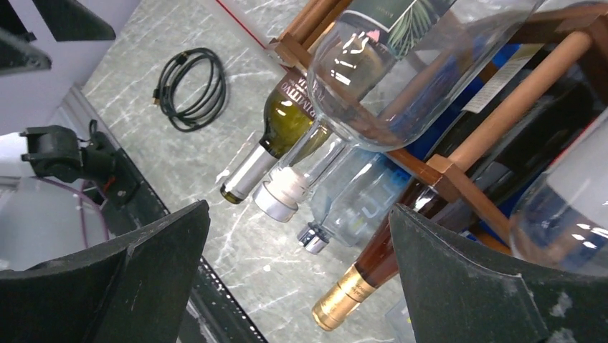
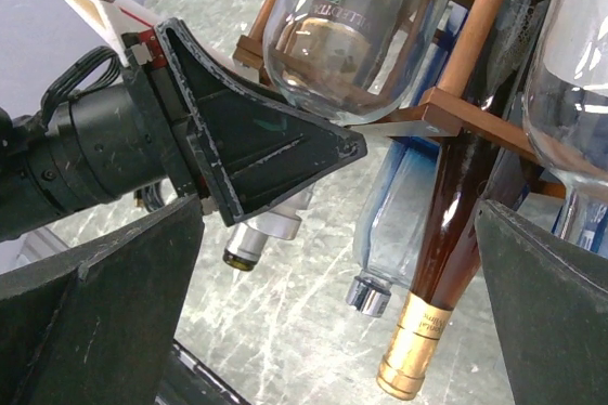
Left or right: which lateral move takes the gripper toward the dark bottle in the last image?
Right

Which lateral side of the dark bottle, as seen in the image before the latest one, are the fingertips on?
Left

